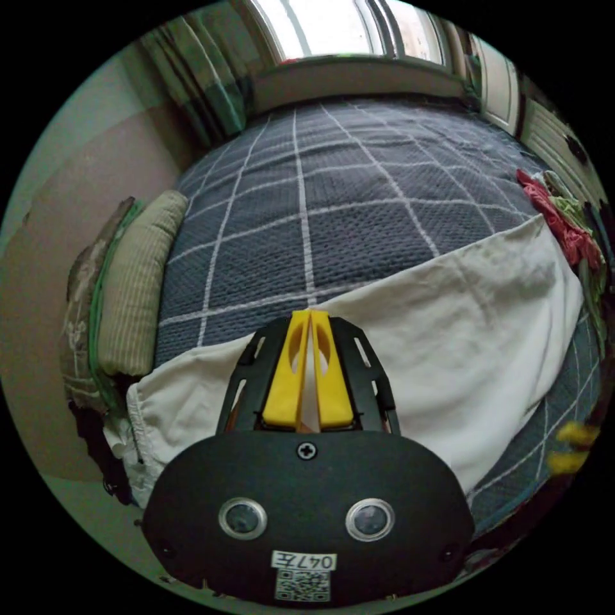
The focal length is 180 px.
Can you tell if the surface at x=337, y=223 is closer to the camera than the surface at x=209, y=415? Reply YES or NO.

NO

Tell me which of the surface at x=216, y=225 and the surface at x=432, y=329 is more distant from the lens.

The surface at x=216, y=225

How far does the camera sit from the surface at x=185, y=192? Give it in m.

0.55 metres

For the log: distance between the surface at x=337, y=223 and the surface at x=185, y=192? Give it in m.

0.72 metres

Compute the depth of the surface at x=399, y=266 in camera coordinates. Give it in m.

0.23 metres

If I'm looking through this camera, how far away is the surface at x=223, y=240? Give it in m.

0.34 metres

